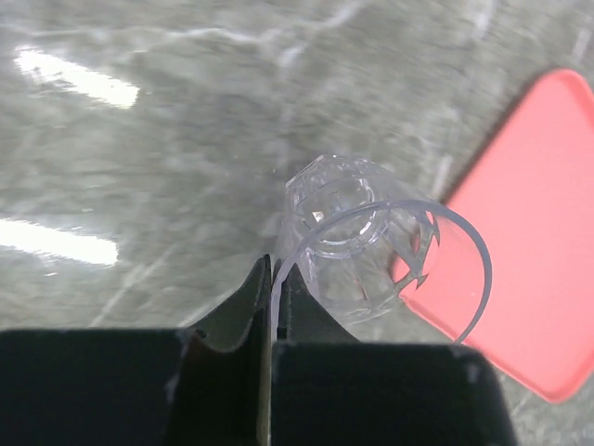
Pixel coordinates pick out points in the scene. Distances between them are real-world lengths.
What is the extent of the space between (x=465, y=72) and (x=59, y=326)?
31.5 centimetres

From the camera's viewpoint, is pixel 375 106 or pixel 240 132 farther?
pixel 375 106

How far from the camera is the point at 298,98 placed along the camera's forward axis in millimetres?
223

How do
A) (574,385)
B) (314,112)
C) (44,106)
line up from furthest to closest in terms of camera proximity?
(574,385) → (314,112) → (44,106)

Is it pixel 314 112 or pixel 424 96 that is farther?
pixel 424 96

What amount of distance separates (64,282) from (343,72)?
210mm

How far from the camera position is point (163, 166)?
209 millimetres

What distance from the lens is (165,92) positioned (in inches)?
7.81

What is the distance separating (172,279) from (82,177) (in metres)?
0.079

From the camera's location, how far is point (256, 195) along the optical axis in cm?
23.2

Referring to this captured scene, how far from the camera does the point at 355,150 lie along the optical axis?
0.807 ft

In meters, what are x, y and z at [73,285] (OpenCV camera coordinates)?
(-0.130, 0.035, 0.212)

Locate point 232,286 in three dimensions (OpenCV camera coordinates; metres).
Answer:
(-0.043, 0.041, 0.245)

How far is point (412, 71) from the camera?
0.243m

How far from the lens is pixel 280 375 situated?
0.031 m

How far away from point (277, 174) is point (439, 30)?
0.478ft

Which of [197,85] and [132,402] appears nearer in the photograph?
[132,402]

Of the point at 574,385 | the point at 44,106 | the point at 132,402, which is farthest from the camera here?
the point at 574,385

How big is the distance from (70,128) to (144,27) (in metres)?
0.066

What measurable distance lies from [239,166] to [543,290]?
0.319 metres

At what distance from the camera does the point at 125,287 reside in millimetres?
222

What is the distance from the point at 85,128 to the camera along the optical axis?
0.191m

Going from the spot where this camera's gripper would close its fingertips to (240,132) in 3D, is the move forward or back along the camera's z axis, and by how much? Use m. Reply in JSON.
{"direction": "forward", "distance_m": 0.069}

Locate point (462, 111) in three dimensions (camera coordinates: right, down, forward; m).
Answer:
(0.123, -0.083, 0.265)

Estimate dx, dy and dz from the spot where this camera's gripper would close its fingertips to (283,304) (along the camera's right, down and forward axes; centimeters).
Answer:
(0.3, 0.4, -5.2)

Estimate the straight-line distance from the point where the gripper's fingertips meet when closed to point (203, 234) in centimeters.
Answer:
9.5

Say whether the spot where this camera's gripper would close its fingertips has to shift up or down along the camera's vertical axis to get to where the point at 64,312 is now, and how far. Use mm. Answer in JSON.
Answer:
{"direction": "down", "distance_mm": 34}
